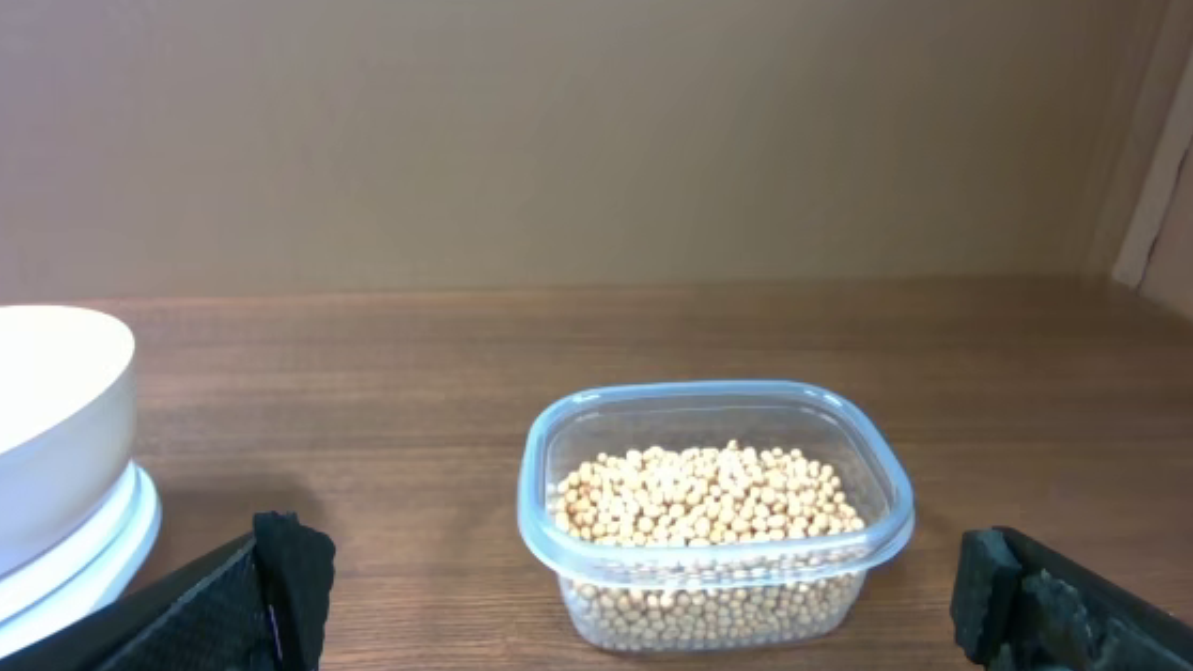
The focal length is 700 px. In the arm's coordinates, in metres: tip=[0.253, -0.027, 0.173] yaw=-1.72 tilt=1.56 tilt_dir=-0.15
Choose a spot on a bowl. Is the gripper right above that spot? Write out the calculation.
Bowl: pixel (41, 434)
Where the gripper would land: below the picture
Error right in the picture ≈ -0.225 m
Error up in the picture ≈ 0.138 m
Picture right, in the arm's axes = (cos(yaw), sin(yaw)) = (cos(-1.72), sin(-1.72)) = (-0.149, -0.989)
Picture up, in the arm's axes = (-sin(yaw), cos(yaw)) = (0.989, -0.149)
Move = error right * picture right + error up * picture up = -0.225 * (-0.149, -0.989) + 0.138 * (0.989, -0.149) = (0.170, 0.202) m
New position = tip + move = (0.253, -0.027) + (0.170, 0.202) = (0.423, 0.175) m
Distance to move = sqrt(0.170^2 + 0.202^2) = 0.264 m
Lined up (within 0.02 m)? 0.264 >= 0.02, so no
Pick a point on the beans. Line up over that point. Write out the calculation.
Beans: pixel (704, 498)
Where the gripper would land: below the picture
Error right in the picture ≈ 0.029 m
Error up in the picture ≈ 0.175 m
Picture right, in the arm's axes = (cos(yaw), sin(yaw)) = (cos(-1.72), sin(-1.72)) = (-0.149, -0.989)
Picture up, in the arm's axes = (-sin(yaw), cos(yaw)) = (0.989, -0.149)
Move = error right * picture right + error up * picture up = 0.029 * (-0.149, -0.989) + 0.175 * (0.989, -0.149) = (0.169, -0.055) m
New position = tip + move = (0.253, -0.027) + (0.169, -0.055) = (0.422, -0.082) m
Distance to move = sqrt(0.169^2 + (-0.055)^2) = 0.178 m
Lined up already (within 0.02 m)? 0.178 >= 0.02, so no
